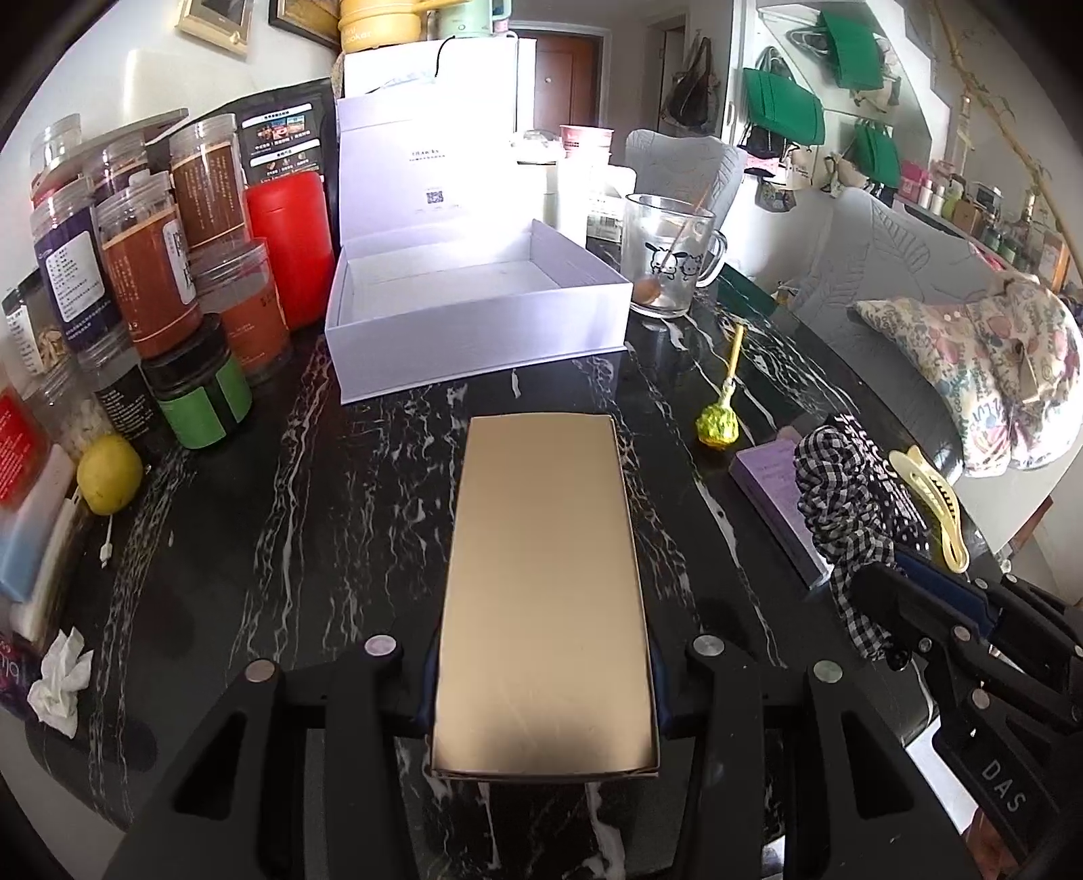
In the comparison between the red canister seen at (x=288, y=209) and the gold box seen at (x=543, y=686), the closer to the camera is the gold box.
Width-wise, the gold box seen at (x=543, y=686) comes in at 0.04 metres.
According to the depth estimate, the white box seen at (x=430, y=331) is 0.26 metres from the camera.
